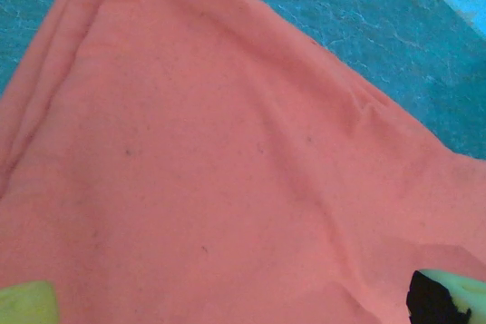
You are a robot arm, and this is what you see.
**Do I correct left or right to get aligned with the smooth orange cloth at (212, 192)?**
Left.

**If the end effector travels 30 cm straight along where it's pointed, does it stop short of the smooth orange cloth? (yes/no)**
No.

